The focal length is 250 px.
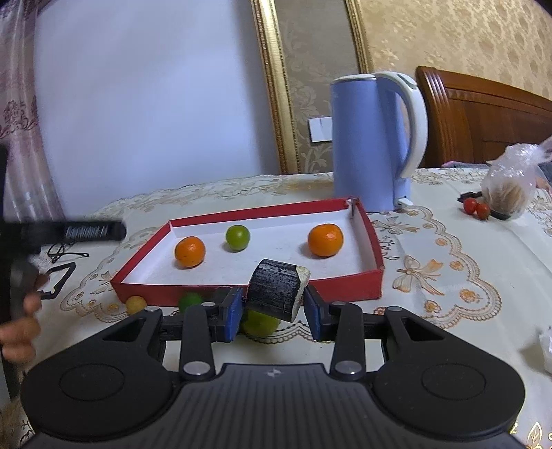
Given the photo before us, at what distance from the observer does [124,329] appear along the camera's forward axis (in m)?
0.073

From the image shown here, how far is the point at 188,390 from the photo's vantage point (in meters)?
0.047

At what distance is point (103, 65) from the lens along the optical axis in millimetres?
823

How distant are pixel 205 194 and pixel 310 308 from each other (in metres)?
0.609

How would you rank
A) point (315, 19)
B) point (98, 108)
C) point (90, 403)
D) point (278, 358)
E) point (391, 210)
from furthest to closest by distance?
1. point (98, 108)
2. point (315, 19)
3. point (391, 210)
4. point (278, 358)
5. point (90, 403)

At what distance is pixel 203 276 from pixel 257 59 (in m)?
0.909

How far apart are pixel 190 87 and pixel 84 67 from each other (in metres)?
0.619

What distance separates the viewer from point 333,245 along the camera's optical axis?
0.981ft

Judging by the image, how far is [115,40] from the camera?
2.558 feet

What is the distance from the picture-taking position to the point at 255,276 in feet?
0.439

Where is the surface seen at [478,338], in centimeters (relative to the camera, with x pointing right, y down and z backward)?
(17.7, 9.3, -15.4)

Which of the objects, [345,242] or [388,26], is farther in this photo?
[388,26]

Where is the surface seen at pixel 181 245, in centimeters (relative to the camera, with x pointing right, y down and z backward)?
(-12.1, 2.0, -33.0)

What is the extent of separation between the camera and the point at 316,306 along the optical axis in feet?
0.339

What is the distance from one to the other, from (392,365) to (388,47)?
1.160 metres

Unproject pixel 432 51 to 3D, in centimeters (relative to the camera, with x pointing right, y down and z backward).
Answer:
(70.9, -78.7, -77.0)

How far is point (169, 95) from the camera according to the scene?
913 millimetres

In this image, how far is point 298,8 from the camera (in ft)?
2.302

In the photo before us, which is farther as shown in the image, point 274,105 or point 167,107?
point 167,107

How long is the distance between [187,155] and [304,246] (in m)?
0.856

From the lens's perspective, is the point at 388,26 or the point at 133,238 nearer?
the point at 133,238

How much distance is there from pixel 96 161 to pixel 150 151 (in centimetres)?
31.9

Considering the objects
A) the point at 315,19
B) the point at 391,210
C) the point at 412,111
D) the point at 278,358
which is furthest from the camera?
the point at 315,19
